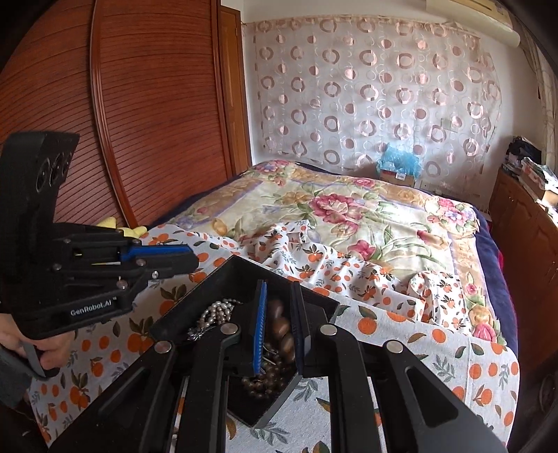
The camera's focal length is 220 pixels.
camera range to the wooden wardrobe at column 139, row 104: 0.633 meters.
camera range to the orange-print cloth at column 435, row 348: 0.164 meters.
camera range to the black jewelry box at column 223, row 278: 0.226 meters.
